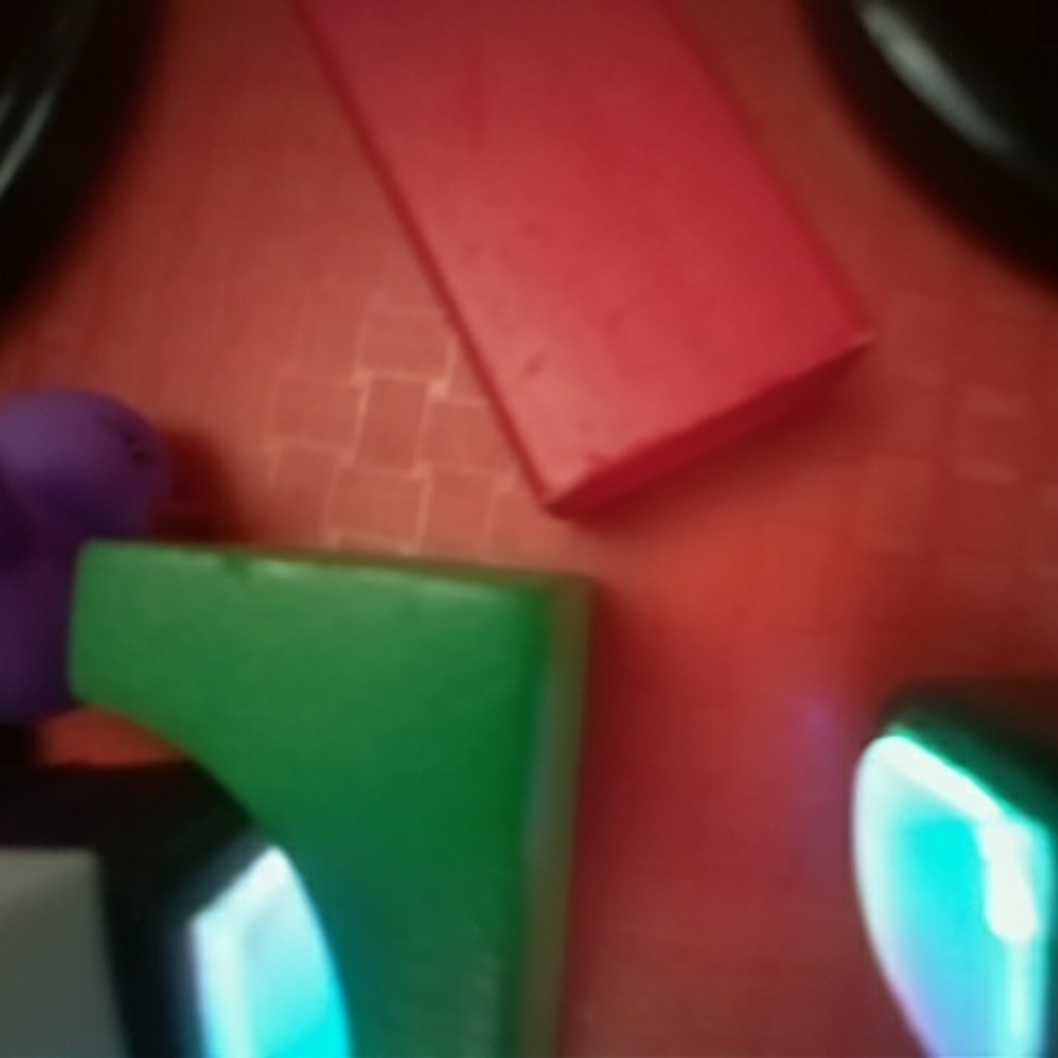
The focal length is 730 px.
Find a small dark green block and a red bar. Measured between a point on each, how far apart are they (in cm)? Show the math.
Small dark green block: pixel (384, 726), depth ≈ 4.1 cm
Red bar: pixel (583, 219), depth ≈ 5.6 cm
Gap across the image ≈ 3.7 cm
Depth gap = 5.6 − 4.1 = 1.5 cm
Distance = √(gap across the image² + depth gap²) = √(3.7² + 1.5²) = 4.0 cm
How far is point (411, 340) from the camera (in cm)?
7.2
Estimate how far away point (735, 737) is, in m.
0.07
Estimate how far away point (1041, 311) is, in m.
0.07
